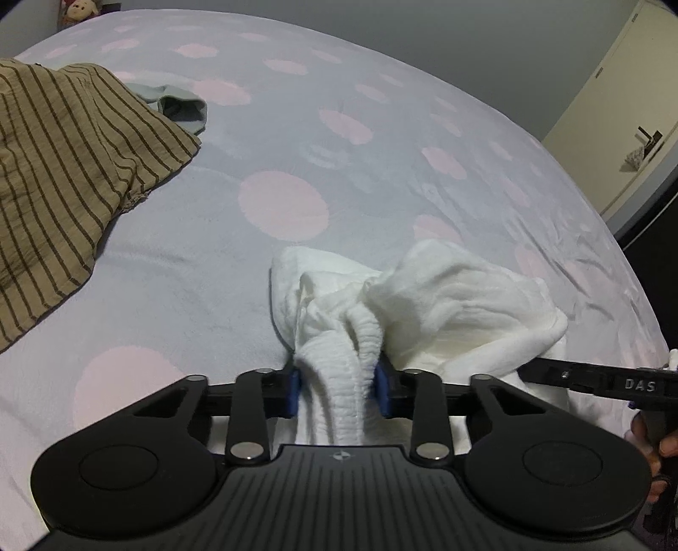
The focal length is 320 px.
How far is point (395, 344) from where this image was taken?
13.1cm

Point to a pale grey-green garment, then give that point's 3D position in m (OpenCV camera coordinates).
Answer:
[182, 106], at (-0.148, -0.163, 0.229)

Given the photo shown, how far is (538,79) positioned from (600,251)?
176.2 centimetres

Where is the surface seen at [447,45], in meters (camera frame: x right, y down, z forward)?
(0.616, -1.396, 1.371)

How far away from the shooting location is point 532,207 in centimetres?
45.8

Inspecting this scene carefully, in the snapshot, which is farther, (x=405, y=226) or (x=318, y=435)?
(x=405, y=226)

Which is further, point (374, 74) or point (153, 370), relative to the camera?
point (374, 74)

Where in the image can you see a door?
(615, 106)

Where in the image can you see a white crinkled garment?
(445, 305)

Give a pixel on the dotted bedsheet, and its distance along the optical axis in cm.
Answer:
(276, 208), 22.3 cm

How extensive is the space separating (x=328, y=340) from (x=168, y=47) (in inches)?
21.43

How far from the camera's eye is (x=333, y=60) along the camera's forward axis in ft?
1.74

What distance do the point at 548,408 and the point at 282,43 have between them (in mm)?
716

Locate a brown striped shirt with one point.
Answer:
[72, 170]

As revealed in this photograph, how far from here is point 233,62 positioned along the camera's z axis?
36.5 centimetres

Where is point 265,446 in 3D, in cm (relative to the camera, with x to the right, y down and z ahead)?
(-1.7, 3.6, 6.1)

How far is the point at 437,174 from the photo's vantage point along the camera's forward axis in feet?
1.19

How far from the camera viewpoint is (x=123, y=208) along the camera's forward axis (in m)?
0.17

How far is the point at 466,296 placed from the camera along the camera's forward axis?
5.32 inches

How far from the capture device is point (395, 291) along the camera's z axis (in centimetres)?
12.8

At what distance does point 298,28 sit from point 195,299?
2.926ft

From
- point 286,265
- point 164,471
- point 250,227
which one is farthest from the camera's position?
point 250,227
